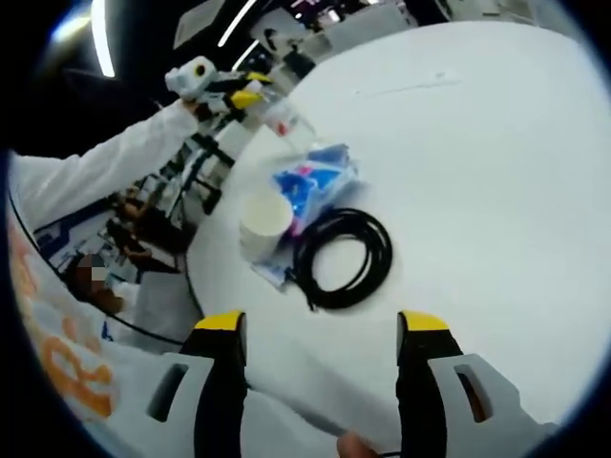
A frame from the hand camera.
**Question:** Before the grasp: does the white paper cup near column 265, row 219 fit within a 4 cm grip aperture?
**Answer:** no

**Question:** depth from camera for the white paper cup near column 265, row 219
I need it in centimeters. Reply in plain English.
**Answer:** The estimated depth of the white paper cup near column 265, row 219 from the camera is 22.0 cm.

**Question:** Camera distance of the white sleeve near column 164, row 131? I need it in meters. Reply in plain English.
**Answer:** The white sleeve near column 164, row 131 has a depth from the camera of 0.303 m.

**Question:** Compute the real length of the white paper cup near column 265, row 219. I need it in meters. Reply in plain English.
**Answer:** The real-world length of the white paper cup near column 265, row 219 comes to approximately 0.088 m.

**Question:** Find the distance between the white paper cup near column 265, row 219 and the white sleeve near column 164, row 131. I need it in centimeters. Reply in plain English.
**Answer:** Going straight from the white paper cup near column 265, row 219 to the white sleeve near column 164, row 131 covers 33.4 cm.

